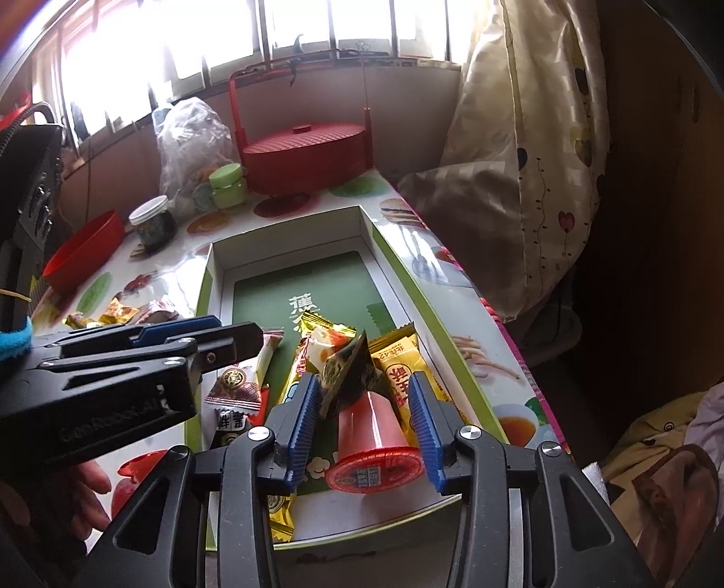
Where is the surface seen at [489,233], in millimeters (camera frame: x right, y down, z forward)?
(250, -144, 486)

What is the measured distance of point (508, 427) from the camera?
134 millimetres

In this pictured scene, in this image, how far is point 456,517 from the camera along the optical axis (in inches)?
4.04

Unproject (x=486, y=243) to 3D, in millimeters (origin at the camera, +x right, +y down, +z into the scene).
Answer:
(245, -126, 495)

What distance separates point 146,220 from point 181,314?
0.681 feet

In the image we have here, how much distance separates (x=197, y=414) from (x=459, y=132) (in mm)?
679

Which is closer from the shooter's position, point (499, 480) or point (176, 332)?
point (499, 480)

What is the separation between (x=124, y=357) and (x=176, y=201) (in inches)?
16.10

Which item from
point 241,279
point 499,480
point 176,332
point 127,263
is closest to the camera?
point 499,480

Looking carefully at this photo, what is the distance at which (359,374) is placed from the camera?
118 millimetres

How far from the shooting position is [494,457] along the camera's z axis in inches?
2.52

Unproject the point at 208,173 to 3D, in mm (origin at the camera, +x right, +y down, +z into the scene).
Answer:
(-254, -224, 374)

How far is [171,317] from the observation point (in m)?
0.216

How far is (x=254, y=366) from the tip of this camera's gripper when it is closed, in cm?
6.5

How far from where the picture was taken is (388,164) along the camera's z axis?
598mm

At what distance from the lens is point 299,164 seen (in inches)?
14.05

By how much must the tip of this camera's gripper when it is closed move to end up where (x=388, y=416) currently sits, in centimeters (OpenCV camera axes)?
(1.1, 1.2, -1.2)

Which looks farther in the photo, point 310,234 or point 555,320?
point 555,320

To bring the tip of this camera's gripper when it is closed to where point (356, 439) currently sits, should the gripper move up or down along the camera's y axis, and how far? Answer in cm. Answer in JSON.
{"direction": "down", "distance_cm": 1.8}

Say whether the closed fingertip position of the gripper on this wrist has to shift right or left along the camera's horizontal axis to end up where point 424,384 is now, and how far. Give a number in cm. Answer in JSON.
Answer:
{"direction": "right", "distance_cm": 2.4}

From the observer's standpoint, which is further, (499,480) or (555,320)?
(555,320)

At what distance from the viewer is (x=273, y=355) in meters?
0.183

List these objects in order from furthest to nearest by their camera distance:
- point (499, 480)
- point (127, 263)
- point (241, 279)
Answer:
1. point (127, 263)
2. point (241, 279)
3. point (499, 480)

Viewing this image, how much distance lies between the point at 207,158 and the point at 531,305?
635 mm

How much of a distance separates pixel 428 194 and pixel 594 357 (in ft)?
2.021

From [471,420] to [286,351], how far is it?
0.126 metres

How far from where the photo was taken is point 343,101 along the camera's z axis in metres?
0.477
